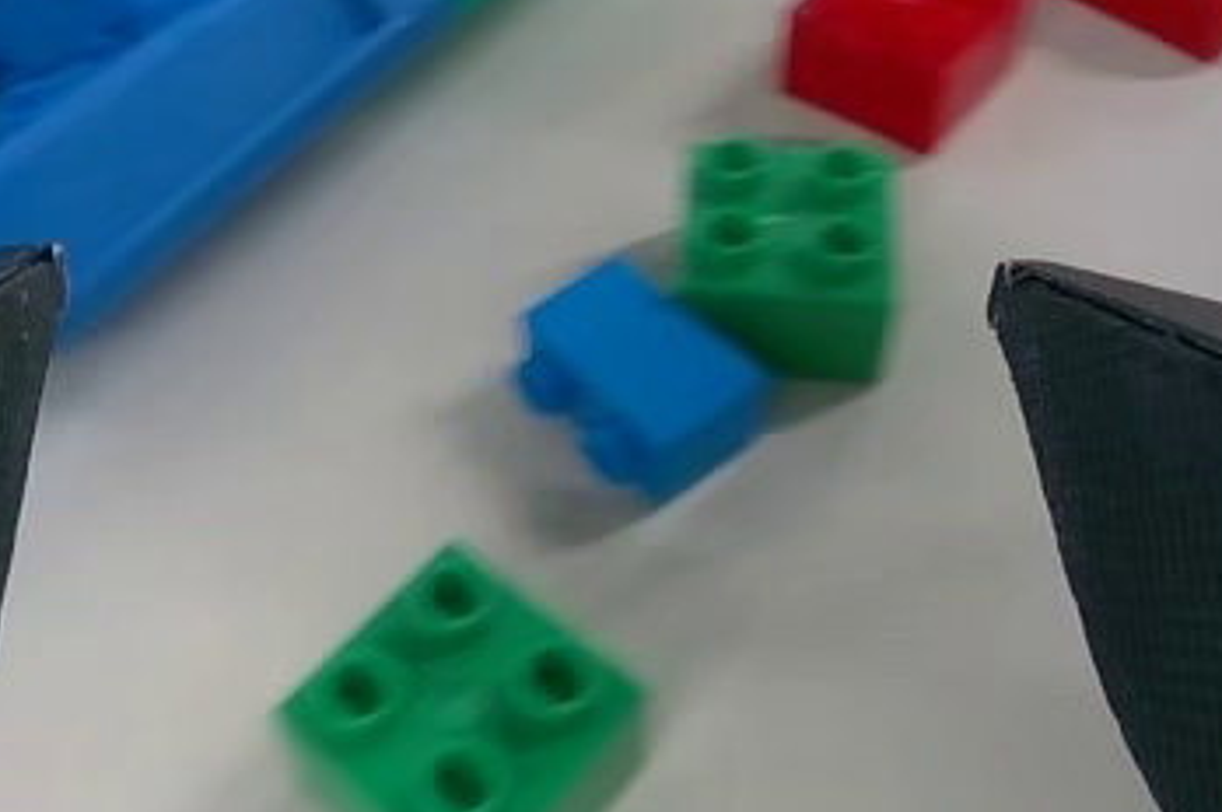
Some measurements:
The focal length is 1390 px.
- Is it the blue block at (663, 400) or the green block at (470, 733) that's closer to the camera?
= green block
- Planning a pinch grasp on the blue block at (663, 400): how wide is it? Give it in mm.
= 33
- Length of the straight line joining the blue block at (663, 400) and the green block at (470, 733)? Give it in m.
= 0.06
